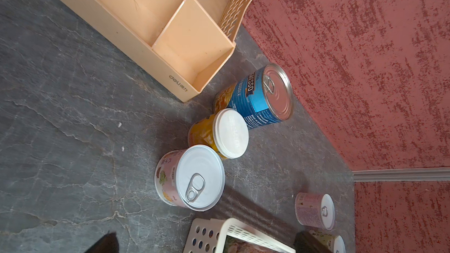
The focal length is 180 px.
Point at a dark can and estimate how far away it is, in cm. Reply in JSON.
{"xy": [260, 95], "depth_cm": 26.0}
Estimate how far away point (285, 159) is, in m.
0.47
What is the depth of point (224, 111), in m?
0.25
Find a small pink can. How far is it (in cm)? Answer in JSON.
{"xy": [314, 206], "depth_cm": 42.8}
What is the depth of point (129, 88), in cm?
25.2
